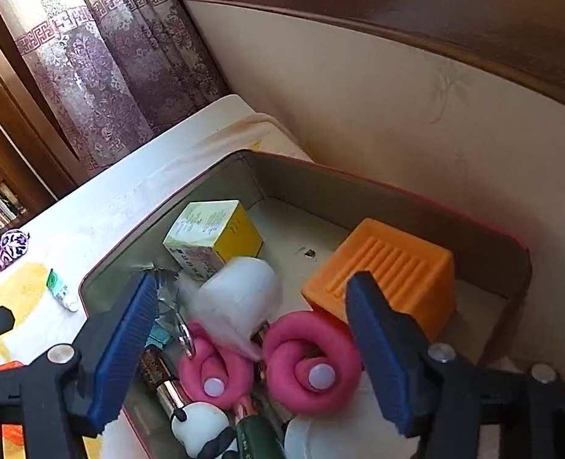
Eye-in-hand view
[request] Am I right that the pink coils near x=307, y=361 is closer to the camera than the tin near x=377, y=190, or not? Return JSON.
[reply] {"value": true}
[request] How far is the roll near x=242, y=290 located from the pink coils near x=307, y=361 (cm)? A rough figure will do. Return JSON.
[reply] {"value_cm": 6}
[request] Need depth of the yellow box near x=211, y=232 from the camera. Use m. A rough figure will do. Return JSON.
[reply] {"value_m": 0.26}
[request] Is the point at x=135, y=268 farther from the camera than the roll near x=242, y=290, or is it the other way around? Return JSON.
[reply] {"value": "point at x=135, y=268"}
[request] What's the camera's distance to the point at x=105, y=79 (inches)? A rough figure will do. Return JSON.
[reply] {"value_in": 31}
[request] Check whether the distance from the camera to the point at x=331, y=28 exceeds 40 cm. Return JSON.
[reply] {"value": false}
